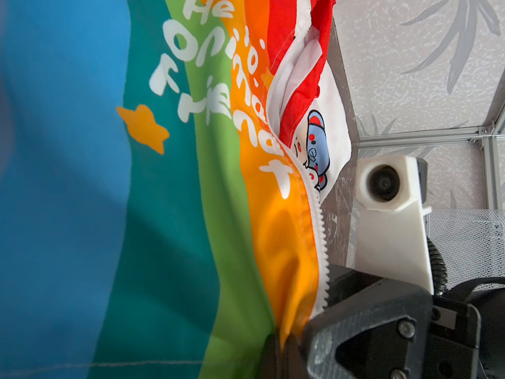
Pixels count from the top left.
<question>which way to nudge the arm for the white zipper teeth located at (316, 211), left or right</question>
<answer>right</answer>
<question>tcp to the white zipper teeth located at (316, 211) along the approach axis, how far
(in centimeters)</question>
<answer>5.4</answer>
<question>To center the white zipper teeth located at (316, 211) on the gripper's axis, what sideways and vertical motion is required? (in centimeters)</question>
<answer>right 2.0, up 2.8</answer>
